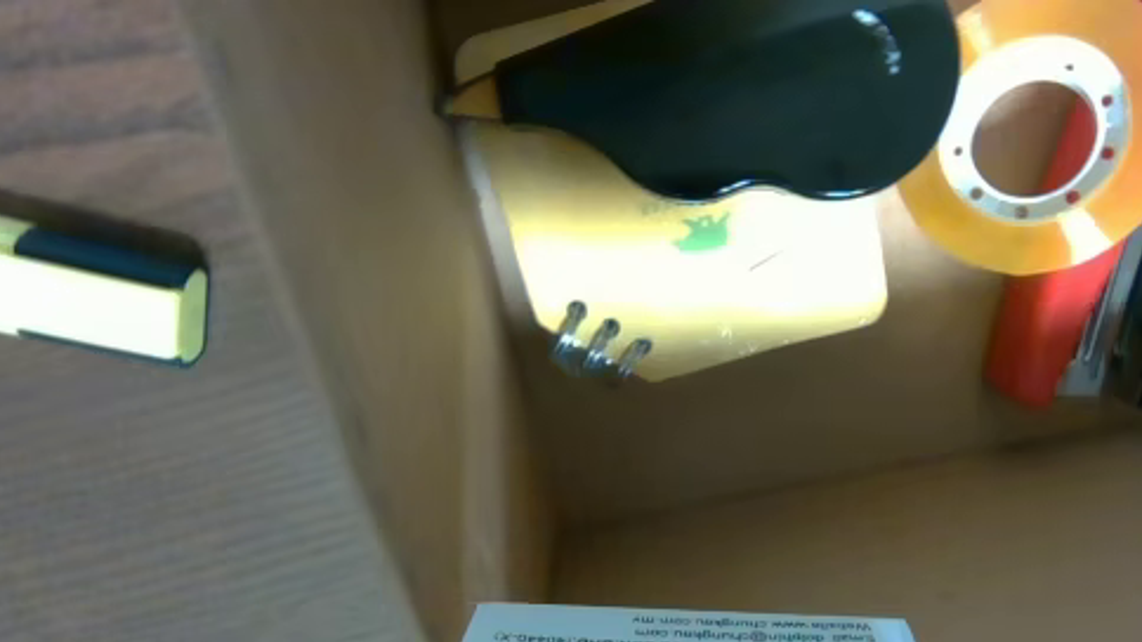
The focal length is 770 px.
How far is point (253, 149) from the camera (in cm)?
7.7
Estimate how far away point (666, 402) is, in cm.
19.4
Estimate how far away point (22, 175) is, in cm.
16.6
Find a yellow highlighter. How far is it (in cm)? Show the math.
Location: (31, 282)
Endpoints: (51, 338), (72, 236)
Apparent size = sqrt((72 - 51)**2 + (338 - 236)**2) = 104 px
Actual size ~ 2.2 cm
Distance = focal length * actual size / apparent size = 770 * 2.2 / 104 = 16.3 cm
